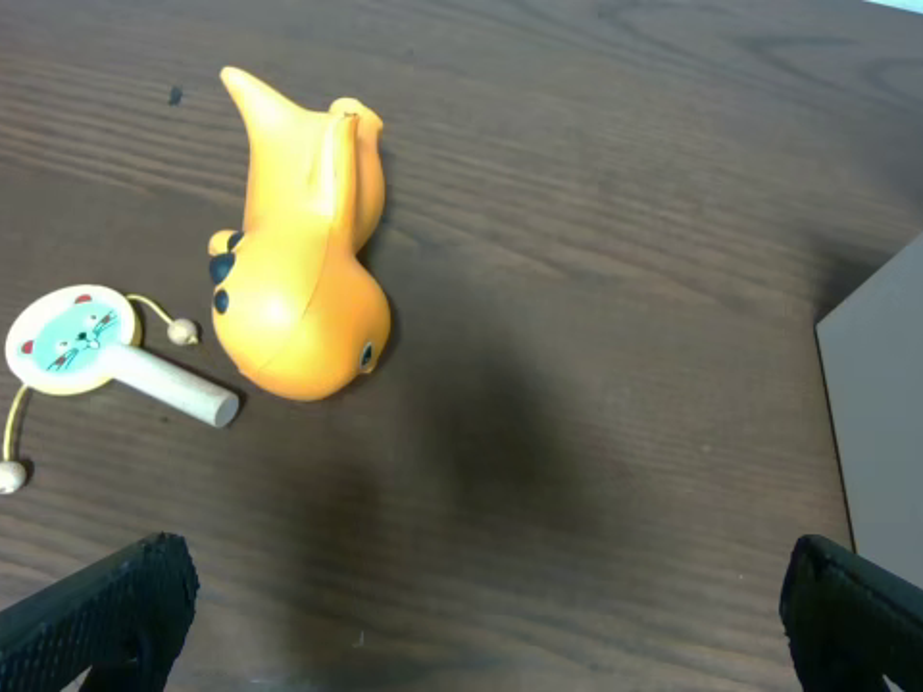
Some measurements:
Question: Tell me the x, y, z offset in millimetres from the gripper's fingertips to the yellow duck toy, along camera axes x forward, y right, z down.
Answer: 125, -61, -48

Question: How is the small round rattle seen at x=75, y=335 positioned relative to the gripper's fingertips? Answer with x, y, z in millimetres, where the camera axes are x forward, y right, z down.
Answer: 165, -168, -38

